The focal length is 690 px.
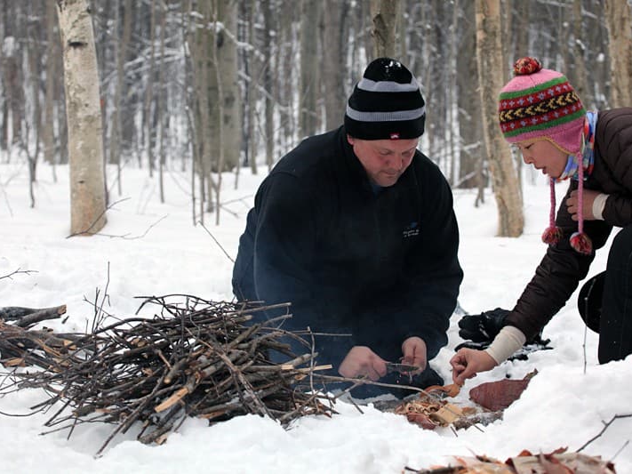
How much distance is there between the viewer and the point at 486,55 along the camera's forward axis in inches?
244

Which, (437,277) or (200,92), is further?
(200,92)

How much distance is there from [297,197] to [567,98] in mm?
1172

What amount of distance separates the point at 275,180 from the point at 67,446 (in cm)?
144

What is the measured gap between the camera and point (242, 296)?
3358 millimetres

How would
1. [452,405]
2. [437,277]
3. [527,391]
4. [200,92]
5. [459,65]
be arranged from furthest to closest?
[459,65] → [200,92] → [437,277] → [452,405] → [527,391]

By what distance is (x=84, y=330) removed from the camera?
3.68 metres

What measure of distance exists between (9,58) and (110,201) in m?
8.92

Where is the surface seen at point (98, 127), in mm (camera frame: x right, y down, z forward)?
(-1996, -1002, 6335)

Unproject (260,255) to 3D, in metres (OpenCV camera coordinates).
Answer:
(-0.25, 0.08, 3.04)

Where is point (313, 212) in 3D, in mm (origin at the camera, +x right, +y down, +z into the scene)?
(-12, -107, 3073)

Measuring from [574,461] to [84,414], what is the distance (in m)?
1.45

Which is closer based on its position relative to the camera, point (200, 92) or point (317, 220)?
point (317, 220)

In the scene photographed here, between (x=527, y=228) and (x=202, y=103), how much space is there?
4.11 meters

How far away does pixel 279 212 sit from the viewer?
9.88 feet

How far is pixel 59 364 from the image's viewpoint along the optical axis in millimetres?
2644

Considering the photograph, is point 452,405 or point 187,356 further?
point 452,405

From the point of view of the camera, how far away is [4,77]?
58.8 feet

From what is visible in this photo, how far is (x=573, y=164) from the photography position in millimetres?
2686

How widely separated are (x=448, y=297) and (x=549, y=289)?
0.55 meters

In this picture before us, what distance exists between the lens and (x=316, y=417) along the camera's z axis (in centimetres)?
221

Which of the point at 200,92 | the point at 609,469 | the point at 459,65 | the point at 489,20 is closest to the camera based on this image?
the point at 609,469

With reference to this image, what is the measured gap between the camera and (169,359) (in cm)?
229
